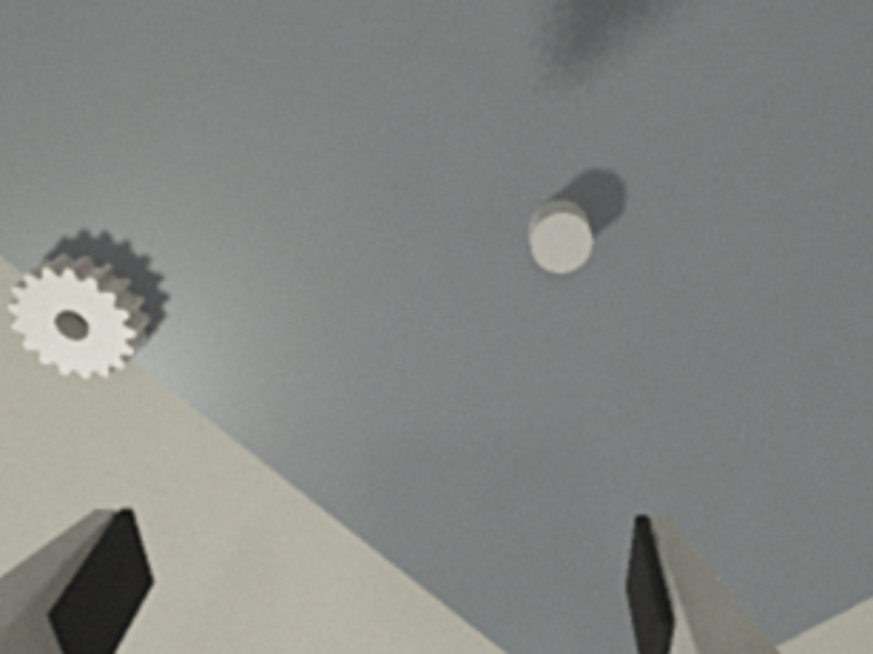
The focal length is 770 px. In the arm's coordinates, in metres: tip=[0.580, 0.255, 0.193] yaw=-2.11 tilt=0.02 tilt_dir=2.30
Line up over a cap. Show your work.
Cap: at (561, 237)
Going straight down, the gripper lands at: (434, 315)
Gap right in the picture: about 0.034 m
Gap up in the picture: about 0.027 m
Picture right, in the arm's axes = (cos(yaw), sin(yaw)) = (cos(-2.11), sin(-2.11)) = (-0.513, -0.858)
Picture up, in the arm's axes = (-sin(yaw), cos(yaw)) = (0.858, -0.513)
Move = gap right * picture right + gap up * picture up = 0.034 * (-0.513, -0.858) + 0.027 * (0.858, -0.513) = (0.006, -0.043) m
Target = tip + move = (0.580, 0.255) + (0.006, -0.043) = (0.586, 0.212) m
Length of the move = sqrt(0.006^2 + (-0.043)^2) = 0.043 m
Lined up already (within 0.02 m)? 0.043 >= 0.02, so no
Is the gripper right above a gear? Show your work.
Gear: at (66, 331)
Going straight down, the gripper lands at: (434, 315)
Gap right in the picture: about -0.101 m
Gap up in the picture: about -0.003 m
Picture right, in the arm's axes = (cos(yaw), sin(yaw)) = (cos(-2.11), sin(-2.11)) = (-0.513, -0.858)
Picture up, in the arm's axes = (-sin(yaw), cos(yaw)) = (0.858, -0.513)
Move = gap right * picture right + gap up * picture up = -0.101 * (-0.513, -0.858) + (-0.003) * (0.858, -0.513) = (0.049, 0.088) m
Target = tip + move = (0.580, 0.255) + (0.049, 0.088) = (0.629, 0.343) m
Length of the move = sqrt(0.049^2 + 0.088^2) = 0.101 m
Lined up (within 0.02 m)? 0.101 >= 0.02, so no
